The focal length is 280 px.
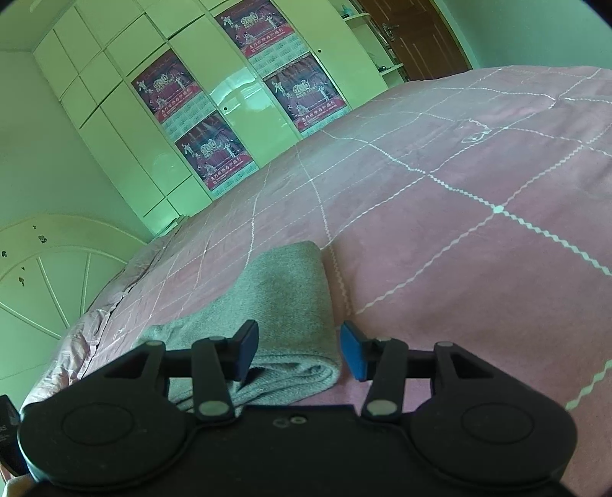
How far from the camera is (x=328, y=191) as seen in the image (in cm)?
48.8

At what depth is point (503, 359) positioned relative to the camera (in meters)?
0.11

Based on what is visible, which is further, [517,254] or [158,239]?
[158,239]

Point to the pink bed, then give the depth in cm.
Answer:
(459,229), 20.7 cm

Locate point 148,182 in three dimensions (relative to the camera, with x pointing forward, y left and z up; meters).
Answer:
(1.838, 1.102, 0.578)

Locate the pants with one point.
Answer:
(283, 306)

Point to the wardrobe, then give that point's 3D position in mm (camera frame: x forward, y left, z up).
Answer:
(153, 126), at (1653, 1012, 941)

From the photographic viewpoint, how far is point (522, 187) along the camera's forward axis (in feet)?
0.62

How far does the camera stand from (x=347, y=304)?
232mm

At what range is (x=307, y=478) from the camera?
39mm

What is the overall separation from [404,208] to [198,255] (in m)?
0.53

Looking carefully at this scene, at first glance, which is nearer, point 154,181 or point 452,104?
point 452,104

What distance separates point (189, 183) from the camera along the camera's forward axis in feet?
6.15

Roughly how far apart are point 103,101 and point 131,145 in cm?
45.4

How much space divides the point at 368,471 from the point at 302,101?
1974 millimetres

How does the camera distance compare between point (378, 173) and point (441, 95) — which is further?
point (441, 95)

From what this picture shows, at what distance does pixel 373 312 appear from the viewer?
20.4 centimetres

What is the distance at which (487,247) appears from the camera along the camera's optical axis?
0.17 meters

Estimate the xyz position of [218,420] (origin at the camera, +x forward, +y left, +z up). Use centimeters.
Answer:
(5.3, 1.7, -3.4)

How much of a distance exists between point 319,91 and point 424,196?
173.1 cm
